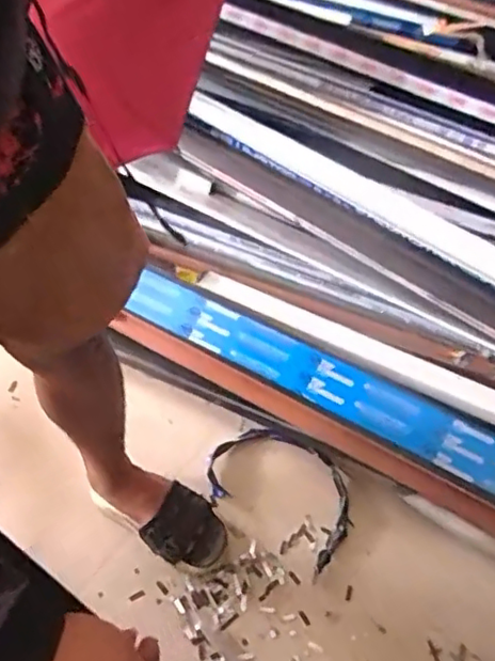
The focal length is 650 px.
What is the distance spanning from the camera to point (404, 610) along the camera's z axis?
1026 millimetres

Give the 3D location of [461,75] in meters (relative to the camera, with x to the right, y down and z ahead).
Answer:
(0.494, -0.587, 1.566)

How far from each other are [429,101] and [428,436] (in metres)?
0.733

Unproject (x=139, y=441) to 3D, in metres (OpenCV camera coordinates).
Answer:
(-0.204, 0.209, 1.205)

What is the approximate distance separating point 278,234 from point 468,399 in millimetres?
487

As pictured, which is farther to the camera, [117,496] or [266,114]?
[266,114]

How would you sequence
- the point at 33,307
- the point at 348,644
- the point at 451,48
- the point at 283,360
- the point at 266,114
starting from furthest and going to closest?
the point at 451,48 > the point at 266,114 > the point at 283,360 > the point at 348,644 > the point at 33,307

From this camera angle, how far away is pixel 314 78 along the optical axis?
4.776ft

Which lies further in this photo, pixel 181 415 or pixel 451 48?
pixel 451 48

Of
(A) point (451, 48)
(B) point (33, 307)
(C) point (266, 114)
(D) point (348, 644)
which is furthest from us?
(A) point (451, 48)

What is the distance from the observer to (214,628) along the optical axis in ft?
3.344

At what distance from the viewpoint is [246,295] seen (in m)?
1.240

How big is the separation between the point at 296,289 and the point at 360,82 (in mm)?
485

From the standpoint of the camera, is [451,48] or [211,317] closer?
[211,317]

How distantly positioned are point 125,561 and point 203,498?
0.209m

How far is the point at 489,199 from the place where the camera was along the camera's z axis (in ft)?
4.343

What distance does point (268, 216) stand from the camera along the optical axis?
4.329 ft

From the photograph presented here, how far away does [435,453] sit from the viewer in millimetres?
1054

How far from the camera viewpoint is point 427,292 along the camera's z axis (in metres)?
1.180

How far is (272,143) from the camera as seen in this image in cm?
134.3

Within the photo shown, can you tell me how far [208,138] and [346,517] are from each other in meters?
0.782

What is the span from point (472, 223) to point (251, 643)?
34.14 inches

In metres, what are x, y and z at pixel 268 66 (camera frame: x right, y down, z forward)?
(0.044, -0.578, 1.476)
